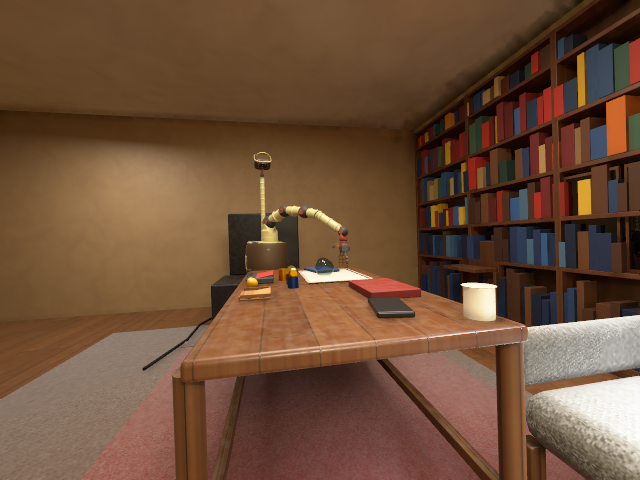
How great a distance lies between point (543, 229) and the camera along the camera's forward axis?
233.9 centimetres

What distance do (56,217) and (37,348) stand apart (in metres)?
2.06

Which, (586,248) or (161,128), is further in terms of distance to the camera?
(161,128)

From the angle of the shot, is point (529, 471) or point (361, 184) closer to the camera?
point (529, 471)

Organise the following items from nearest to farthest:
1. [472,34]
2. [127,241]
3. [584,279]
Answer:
[584,279]
[472,34]
[127,241]

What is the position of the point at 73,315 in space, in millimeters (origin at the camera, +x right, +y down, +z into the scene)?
(-3632, 1112, 3861)

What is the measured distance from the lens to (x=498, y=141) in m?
2.72

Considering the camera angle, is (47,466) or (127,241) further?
(127,241)

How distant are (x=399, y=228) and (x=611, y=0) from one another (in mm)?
3345

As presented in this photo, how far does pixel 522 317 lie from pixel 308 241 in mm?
3001

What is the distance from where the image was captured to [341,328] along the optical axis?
29.20 inches

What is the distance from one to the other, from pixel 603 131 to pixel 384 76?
2186 millimetres

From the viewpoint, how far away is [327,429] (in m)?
1.40

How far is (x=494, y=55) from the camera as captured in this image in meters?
2.88

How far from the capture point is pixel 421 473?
3.690 ft

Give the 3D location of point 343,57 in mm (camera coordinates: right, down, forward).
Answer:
(255, -1978, 2840)

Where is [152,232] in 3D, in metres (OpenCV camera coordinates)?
(-2.591, -0.116, 4.053)

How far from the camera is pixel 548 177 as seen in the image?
2.25m

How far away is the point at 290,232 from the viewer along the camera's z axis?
152.76 inches

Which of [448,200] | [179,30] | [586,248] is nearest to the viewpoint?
[586,248]

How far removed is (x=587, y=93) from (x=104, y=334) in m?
5.14

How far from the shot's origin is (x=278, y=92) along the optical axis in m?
3.48

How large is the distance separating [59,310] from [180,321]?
200.1 centimetres
